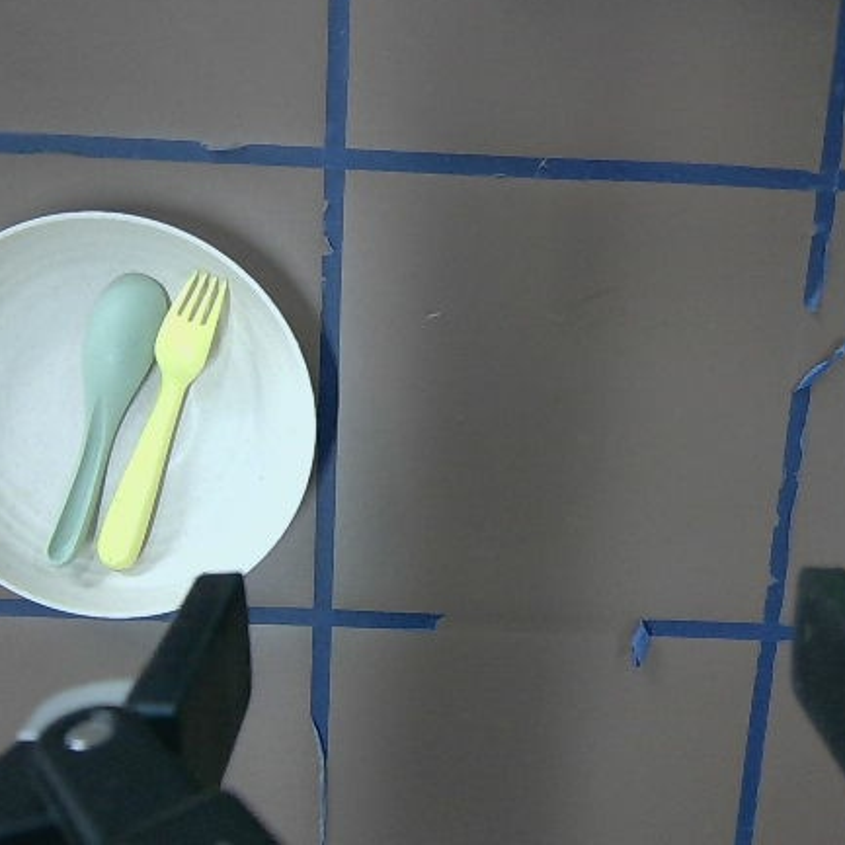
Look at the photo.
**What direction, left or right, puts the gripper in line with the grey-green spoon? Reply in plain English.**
In this image, the grey-green spoon sits on the gripper's left.

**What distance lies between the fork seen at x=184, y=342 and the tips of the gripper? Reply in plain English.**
The fork lies roughly 31.7 centimeters from the fingertips.

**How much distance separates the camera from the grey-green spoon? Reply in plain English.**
The z-distance from the camera to the grey-green spoon is 44.1 centimeters.

